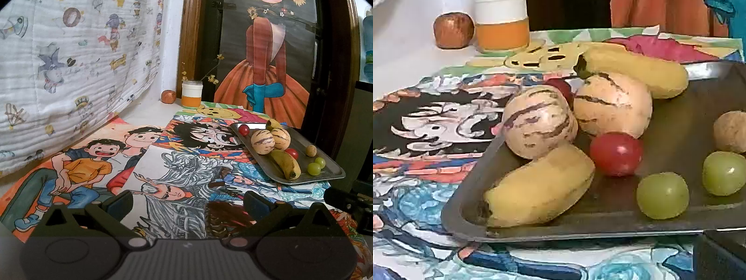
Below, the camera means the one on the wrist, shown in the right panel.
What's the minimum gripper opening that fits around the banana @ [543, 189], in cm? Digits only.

3.0

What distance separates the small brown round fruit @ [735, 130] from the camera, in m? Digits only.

0.292

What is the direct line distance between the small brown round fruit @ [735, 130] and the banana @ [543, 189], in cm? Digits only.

13.3

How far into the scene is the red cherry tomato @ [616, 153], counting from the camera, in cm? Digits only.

29.2

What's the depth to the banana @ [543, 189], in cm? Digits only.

24.1

